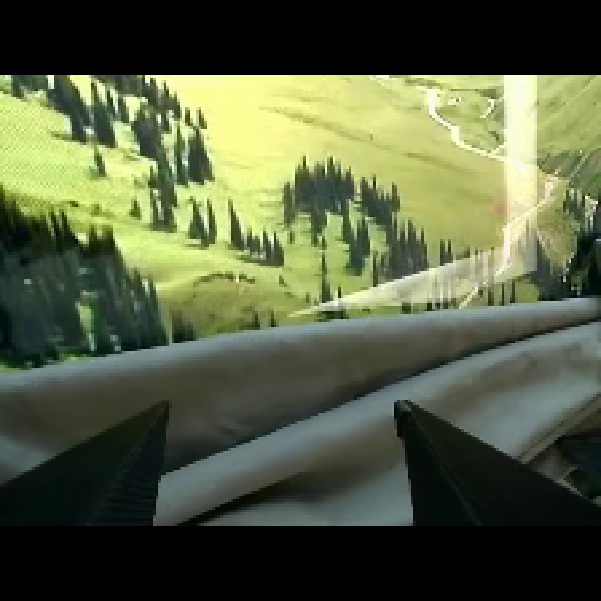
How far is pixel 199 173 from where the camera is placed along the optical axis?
30.7cm

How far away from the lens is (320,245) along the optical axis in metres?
0.344

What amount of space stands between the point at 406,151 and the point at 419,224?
0.041 metres

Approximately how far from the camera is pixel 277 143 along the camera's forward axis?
0.321 meters

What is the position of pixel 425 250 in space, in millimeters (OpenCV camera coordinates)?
(84, -35, 373)

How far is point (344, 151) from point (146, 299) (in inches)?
5.26

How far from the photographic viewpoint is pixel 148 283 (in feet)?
1.010

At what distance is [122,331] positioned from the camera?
1.011 feet

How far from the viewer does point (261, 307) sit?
1.102 ft

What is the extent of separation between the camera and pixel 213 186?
0.311m

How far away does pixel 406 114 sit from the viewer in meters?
0.358

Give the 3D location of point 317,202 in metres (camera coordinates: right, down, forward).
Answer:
(0.020, -0.057, 0.337)

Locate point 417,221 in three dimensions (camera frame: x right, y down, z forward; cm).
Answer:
(7.8, -5.1, 36.7)

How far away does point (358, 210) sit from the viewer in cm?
34.9

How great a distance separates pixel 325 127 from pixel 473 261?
0.407 ft

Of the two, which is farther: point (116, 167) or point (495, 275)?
point (495, 275)

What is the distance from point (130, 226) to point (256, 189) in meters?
0.065

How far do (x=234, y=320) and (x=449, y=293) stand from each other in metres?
0.137

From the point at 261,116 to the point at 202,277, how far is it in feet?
0.275
